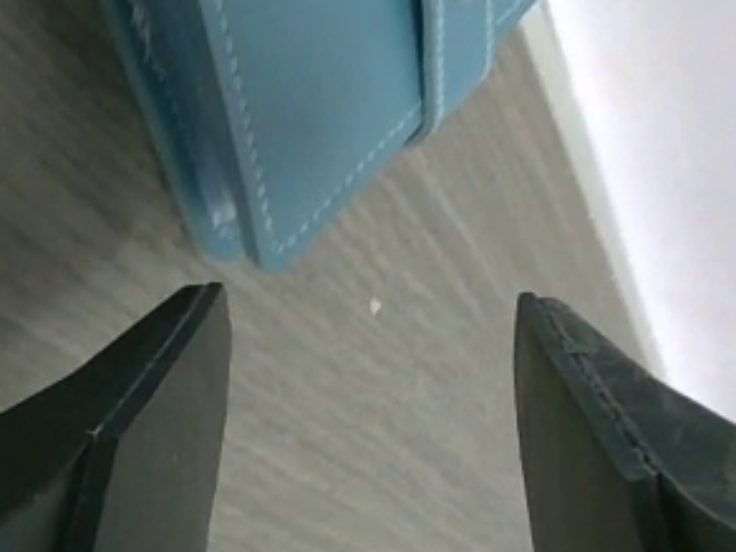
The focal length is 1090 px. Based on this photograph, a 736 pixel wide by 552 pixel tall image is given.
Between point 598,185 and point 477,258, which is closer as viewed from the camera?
point 477,258

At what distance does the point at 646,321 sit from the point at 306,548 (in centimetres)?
20.0

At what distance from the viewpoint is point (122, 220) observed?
0.15m

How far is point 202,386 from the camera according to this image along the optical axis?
131 mm

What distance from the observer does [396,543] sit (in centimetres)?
26.2

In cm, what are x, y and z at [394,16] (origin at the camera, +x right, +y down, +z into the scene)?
(0.4, -3.8, 15.7)

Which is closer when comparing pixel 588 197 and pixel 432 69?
pixel 432 69

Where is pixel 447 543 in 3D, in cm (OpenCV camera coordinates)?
(2.1, 6.9, 29.2)

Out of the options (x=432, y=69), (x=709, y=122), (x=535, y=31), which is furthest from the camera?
(x=709, y=122)

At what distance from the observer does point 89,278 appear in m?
0.15

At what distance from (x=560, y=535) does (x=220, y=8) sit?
6.9 centimetres

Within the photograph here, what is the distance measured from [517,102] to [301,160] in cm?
10.3

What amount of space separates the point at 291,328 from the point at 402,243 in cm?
3.5

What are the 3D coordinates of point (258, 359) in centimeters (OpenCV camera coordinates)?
(-1.9, 1.4, 18.8)

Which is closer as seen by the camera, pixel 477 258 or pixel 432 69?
pixel 432 69

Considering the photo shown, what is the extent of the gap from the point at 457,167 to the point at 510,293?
2.20 inches

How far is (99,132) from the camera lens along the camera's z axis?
139 mm

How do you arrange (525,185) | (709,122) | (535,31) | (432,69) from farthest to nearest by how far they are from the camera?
(709,122) > (525,185) > (535,31) > (432,69)

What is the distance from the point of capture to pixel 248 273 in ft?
0.58

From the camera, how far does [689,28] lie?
250mm

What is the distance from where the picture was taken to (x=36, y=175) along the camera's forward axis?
13.4cm

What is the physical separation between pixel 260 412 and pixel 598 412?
103 millimetres

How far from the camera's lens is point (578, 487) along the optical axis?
102 mm
